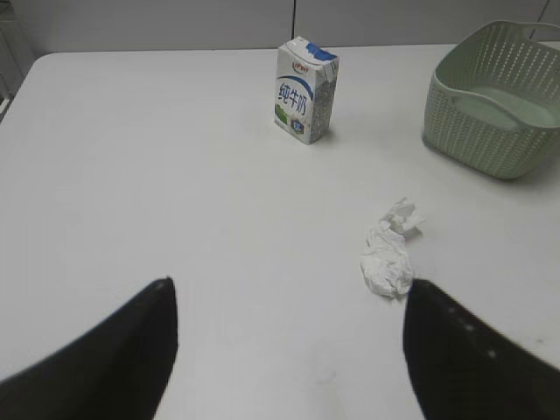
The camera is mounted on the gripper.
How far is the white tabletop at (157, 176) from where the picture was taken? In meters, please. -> Close to 0.483 metres.
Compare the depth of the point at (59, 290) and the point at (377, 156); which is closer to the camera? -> Looks like the point at (59, 290).
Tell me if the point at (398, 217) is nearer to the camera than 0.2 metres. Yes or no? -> no
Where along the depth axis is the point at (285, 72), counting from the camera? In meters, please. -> It's about 0.494 metres away.
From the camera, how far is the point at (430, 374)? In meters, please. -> About 0.102 metres from the camera.
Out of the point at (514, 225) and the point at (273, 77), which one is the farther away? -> Farther: the point at (273, 77)
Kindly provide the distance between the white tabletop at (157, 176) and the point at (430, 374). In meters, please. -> About 0.424 metres apart.
